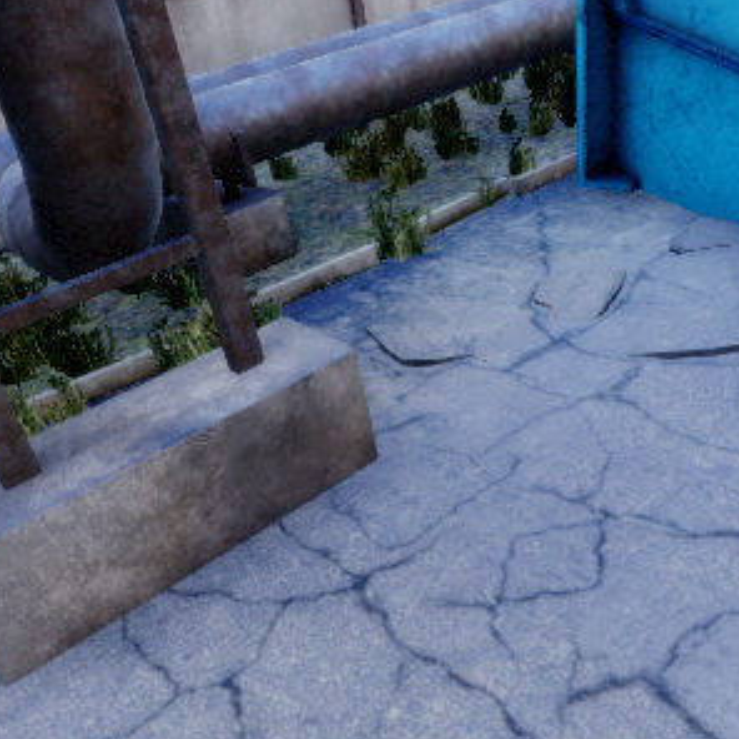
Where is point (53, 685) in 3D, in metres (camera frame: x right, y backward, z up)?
(-1.14, -2.85, -1.14)

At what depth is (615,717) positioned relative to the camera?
235cm

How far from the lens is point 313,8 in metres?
9.01

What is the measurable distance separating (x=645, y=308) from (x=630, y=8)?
224 cm

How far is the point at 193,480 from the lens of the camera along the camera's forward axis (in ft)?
10.2

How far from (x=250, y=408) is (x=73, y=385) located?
1935 millimetres

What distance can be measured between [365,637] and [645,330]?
7.86 ft

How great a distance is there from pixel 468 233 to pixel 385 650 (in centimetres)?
391

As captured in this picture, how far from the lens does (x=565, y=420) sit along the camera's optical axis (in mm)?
3714

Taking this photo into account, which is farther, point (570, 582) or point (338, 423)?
point (338, 423)

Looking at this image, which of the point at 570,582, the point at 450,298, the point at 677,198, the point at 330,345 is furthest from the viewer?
the point at 677,198

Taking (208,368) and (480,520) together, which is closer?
(480,520)

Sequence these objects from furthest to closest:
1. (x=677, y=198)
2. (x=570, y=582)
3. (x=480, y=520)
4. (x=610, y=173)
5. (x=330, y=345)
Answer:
(x=610, y=173) > (x=677, y=198) > (x=330, y=345) > (x=480, y=520) > (x=570, y=582)

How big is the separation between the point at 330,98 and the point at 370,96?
38 centimetres

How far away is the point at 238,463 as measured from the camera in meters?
3.21

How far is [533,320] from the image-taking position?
4.63m

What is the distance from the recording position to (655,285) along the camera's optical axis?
4.74 metres

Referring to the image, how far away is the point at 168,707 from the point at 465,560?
1183 millimetres

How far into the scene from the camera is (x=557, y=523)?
10.3 feet

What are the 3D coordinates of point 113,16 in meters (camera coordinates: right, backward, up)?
(-1.02, -3.21, 1.40)

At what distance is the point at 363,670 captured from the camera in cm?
267

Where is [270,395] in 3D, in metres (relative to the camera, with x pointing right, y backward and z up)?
(-0.40, -3.22, -0.11)
